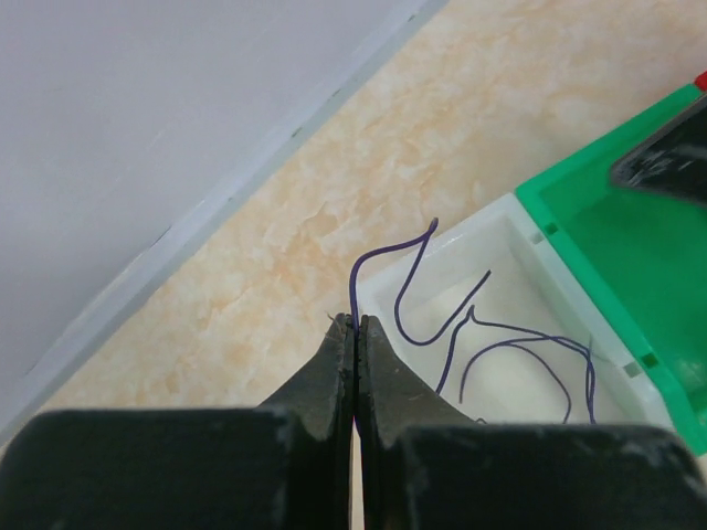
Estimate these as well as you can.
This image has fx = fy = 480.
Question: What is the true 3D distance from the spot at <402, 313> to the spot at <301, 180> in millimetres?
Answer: About 172 mm.

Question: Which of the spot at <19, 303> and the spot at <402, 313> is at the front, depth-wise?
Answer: The spot at <402, 313>.

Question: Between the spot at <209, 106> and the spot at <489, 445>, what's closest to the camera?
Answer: The spot at <489, 445>.

